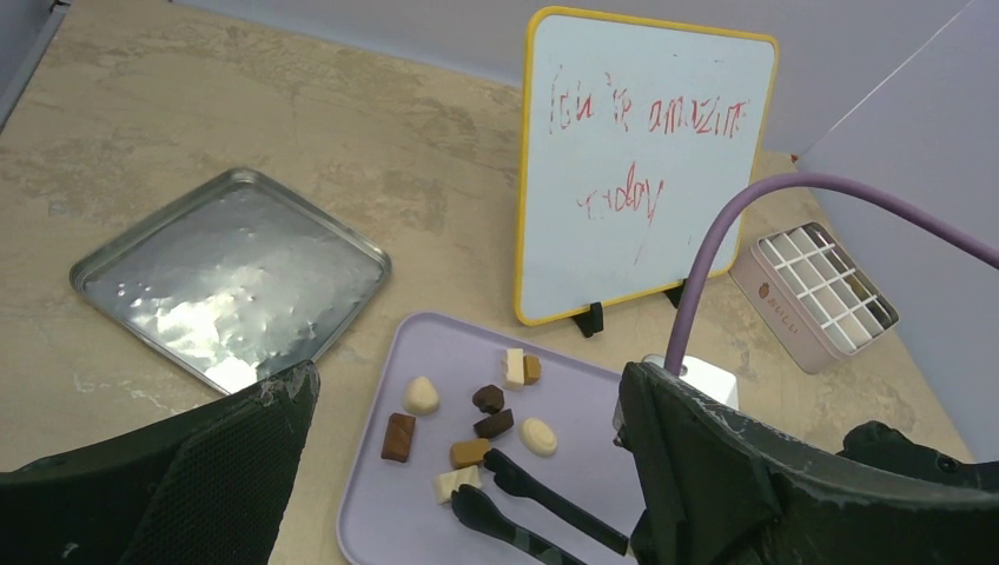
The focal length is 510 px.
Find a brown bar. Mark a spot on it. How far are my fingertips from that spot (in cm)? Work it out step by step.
Where the fingertips would meet: at (480, 373), depth ≈ 14.8 cm
Brown bar: at (401, 429), depth ≈ 40.1 cm
Ahead = object depth - fingertip depth = 40.1 - 14.8 = 25.3 cm
Right of the fingertips ≈ -7.6 cm
Down from the fingertips ≈ 8.7 cm
Straight-line distance = sqrt(ahead^2 + right^2 + down^2) = sqrt(25.3^2 + (-7.6)^2 + 8.7^2) = 27.8 cm
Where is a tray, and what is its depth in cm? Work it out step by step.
Pixel: (240, 277)
Edge pixels: (151, 216), (330, 343)
Size in pixels = sqrt((330 - 151)^2 + (343 - 216)^2) = 219 px
Physical size ≈ 19.0 cm
Distance = focal length * physical size / size in pixels = 510 * 19.0 / 219 = 44.2 cm
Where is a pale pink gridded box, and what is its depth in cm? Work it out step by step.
Pixel: (827, 312)
Edge pixels: (770, 236), (857, 351)
Size in pixels = sqrt((857 - 770)^2 + (351 - 236)^2) = 144 px
Physical size ≈ 18.3 cm
Distance = focal length * physical size / size in pixels = 510 * 18.3 / 144 = 64.8 cm
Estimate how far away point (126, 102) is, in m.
0.489
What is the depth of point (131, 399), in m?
0.356
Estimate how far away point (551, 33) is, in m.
0.399
